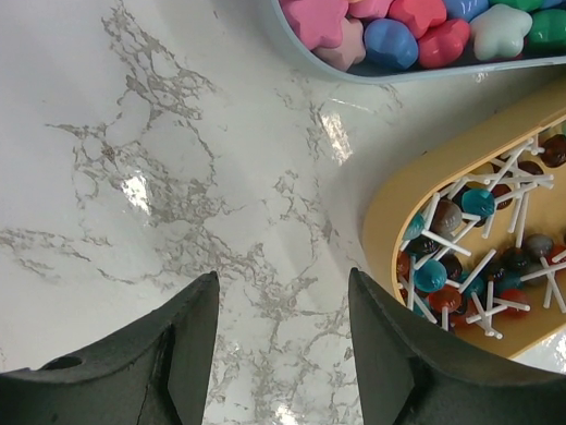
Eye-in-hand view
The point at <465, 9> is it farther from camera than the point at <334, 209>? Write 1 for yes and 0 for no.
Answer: 0
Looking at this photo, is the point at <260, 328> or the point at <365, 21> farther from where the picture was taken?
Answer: point at <260, 328>
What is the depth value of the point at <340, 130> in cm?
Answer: 20.0
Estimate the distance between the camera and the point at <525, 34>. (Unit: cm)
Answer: 17.3
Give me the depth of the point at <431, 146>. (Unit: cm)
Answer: 21.1
